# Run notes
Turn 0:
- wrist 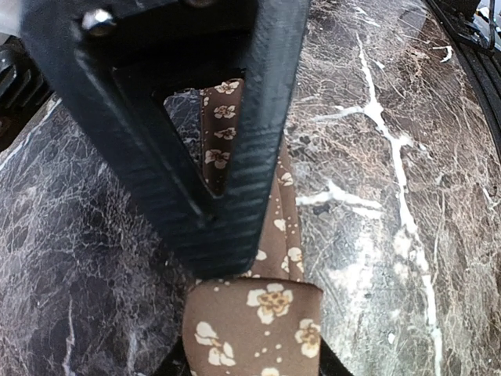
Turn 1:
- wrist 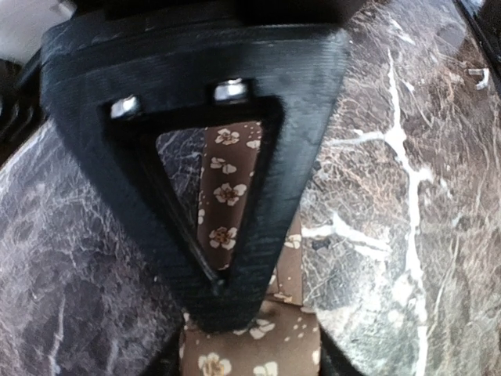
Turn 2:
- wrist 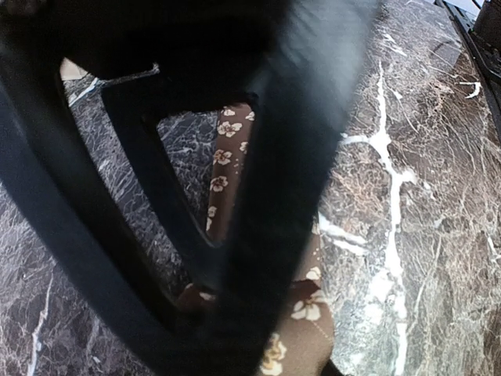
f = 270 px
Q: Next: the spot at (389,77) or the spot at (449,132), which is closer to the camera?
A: The spot at (449,132).
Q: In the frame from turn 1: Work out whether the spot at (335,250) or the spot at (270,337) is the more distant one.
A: The spot at (335,250).
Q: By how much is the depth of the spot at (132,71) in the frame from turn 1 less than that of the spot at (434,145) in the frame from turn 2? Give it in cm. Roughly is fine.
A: 10 cm.
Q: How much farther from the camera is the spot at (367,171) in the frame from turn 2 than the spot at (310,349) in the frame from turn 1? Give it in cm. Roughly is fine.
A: 7 cm.
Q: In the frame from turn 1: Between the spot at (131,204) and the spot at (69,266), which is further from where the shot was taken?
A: The spot at (69,266).
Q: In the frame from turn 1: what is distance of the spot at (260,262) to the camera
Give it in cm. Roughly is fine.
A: 6 cm.
